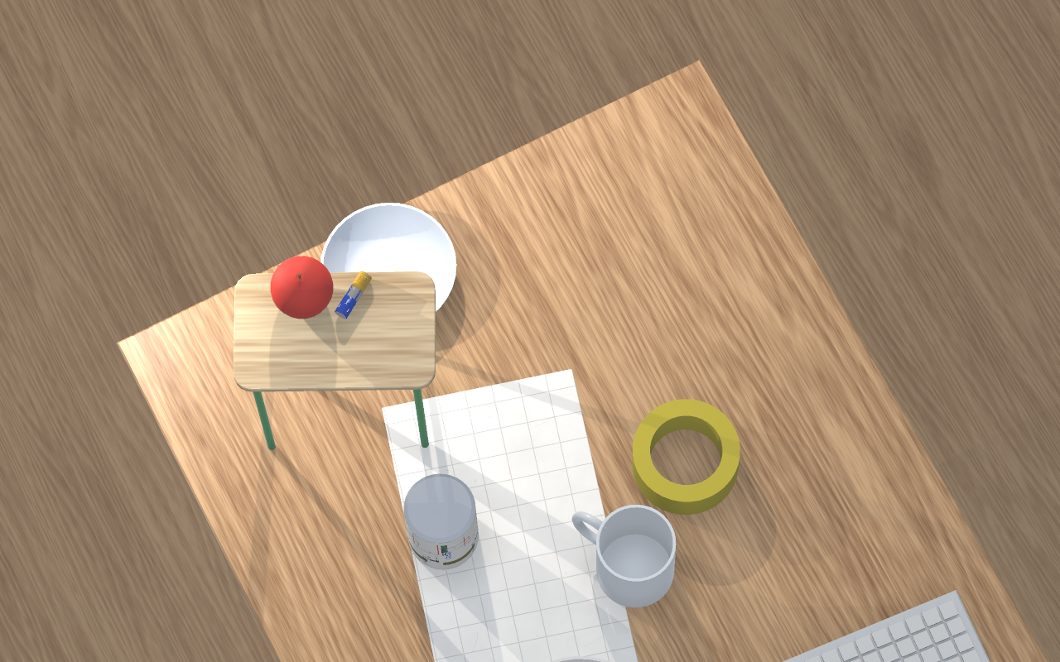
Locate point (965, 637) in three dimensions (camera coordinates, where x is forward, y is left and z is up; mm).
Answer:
(4027, -451, -318)

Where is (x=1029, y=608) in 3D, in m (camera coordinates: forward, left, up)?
(5.023, -0.646, -0.359)

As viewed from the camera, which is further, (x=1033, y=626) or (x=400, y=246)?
(x=1033, y=626)

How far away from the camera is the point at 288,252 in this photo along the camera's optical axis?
520.2 cm

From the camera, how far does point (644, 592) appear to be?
4.01 m

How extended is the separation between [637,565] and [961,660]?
351 millimetres

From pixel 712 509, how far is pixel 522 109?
1.28 meters

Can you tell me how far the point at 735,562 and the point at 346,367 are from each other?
47.9 centimetres

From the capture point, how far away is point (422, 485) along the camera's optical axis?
399.4 centimetres

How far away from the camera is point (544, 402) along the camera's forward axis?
162.86 inches

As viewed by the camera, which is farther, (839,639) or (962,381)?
(962,381)

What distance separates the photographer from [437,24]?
208.93 inches

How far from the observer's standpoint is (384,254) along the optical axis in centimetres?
419.1

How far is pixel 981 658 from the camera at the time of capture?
13.198 ft

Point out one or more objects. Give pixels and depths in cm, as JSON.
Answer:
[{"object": "battery", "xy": [353, 295], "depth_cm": 392.0}]

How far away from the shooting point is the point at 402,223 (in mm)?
4189

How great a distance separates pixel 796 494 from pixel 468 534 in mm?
360
